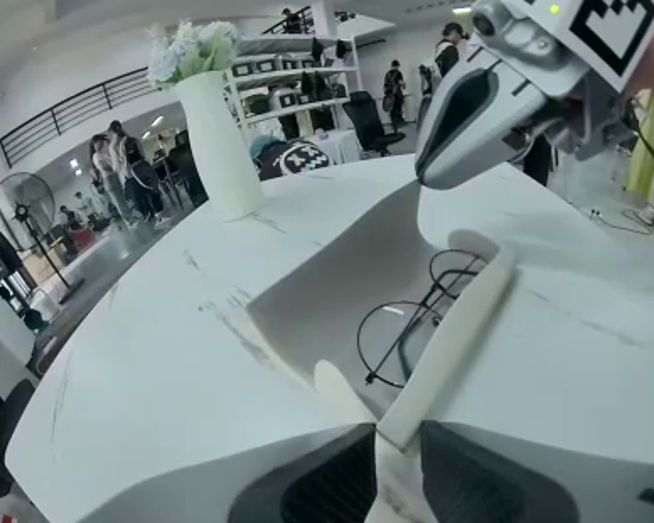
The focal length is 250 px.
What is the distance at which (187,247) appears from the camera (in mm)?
420

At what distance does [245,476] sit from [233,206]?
1.426 feet

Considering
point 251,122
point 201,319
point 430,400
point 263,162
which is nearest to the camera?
point 430,400

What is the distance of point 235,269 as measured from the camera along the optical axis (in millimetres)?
298

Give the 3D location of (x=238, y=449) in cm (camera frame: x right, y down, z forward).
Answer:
(-5.6, 10.2, 12.2)

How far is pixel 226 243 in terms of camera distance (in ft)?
1.227

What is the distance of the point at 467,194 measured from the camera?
12.09 inches

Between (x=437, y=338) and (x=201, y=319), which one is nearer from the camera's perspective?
(x=437, y=338)

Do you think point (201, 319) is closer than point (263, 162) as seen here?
Yes

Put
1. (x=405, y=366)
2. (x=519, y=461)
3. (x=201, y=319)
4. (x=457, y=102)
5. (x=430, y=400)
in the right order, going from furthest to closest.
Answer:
(x=201, y=319) → (x=457, y=102) → (x=405, y=366) → (x=430, y=400) → (x=519, y=461)

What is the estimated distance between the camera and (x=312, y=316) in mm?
167

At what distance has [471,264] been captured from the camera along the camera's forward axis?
17.9 centimetres

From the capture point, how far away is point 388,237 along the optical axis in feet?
0.629

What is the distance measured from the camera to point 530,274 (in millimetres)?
159

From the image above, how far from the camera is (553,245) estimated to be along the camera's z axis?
0.584 ft

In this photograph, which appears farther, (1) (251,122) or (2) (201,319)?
(1) (251,122)

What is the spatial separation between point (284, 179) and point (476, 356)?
0.589 m

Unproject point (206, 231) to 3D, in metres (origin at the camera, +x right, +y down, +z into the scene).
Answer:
(-0.211, -0.054, 0.451)

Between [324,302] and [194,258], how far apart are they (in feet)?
0.900

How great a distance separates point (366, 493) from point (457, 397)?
6.7cm

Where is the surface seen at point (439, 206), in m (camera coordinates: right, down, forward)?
(0.136, -0.072, 0.296)

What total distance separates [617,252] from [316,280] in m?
0.279

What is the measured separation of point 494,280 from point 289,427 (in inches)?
6.57
